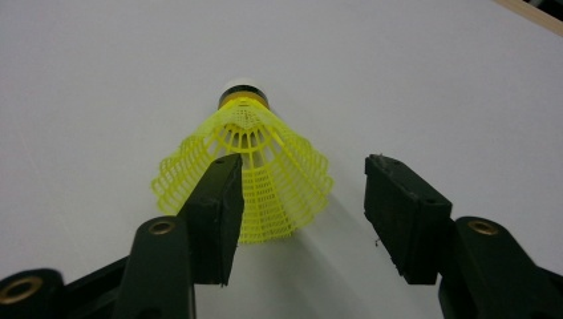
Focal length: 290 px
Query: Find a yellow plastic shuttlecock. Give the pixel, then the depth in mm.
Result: (266, 165), 145 mm
